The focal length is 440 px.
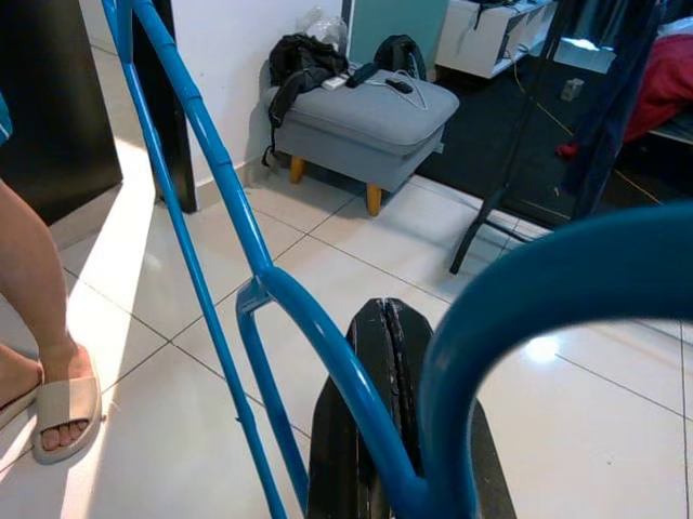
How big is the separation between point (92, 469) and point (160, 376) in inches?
7.81

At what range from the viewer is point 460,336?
7.2cm

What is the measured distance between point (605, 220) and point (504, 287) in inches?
0.78

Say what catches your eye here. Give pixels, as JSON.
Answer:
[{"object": "blue hanger wire", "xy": [221, 182]}]

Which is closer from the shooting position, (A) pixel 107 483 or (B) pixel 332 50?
(A) pixel 107 483

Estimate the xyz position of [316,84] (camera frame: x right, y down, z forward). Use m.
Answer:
(-0.089, -0.498, 1.311)

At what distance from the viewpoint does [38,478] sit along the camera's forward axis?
74.8 centimetres

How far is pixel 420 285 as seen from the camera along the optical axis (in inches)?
47.44

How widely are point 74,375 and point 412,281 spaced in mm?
812

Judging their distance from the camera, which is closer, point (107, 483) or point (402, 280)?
point (107, 483)

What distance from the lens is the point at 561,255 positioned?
0.229 ft

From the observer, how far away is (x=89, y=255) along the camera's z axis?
1.15 metres

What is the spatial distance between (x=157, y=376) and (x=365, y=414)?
0.96 m

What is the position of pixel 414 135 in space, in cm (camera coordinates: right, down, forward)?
(18.8, -32.3, 122.5)

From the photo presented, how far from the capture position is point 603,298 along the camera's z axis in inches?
2.66

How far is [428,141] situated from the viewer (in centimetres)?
138.1

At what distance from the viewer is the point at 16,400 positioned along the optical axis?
0.83 m

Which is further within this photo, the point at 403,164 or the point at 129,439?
the point at 403,164
